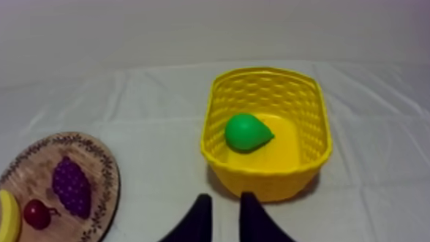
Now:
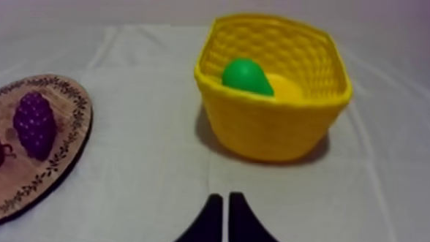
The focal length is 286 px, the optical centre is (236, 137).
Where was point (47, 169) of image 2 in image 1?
[92, 227]
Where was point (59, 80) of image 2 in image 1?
[82, 138]
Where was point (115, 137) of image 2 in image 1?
[142, 192]
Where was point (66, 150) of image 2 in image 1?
[104, 209]
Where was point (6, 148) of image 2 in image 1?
[52, 211]
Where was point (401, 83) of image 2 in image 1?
[391, 100]
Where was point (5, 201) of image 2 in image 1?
out of view
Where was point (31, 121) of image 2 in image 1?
[70, 189]
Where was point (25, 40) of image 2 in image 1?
[39, 89]
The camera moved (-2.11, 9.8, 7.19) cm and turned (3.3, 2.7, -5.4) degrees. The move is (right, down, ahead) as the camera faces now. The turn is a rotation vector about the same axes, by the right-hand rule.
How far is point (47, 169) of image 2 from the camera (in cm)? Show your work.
Same point in image 1: (92, 227)
Lens distortion: too large to triangulate
Estimated depth ≈ 29.3 cm
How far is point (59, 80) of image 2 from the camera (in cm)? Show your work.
Same point in image 1: (82, 138)
Lens distortion: too large to triangulate
Estimated depth ≈ 41.3 cm
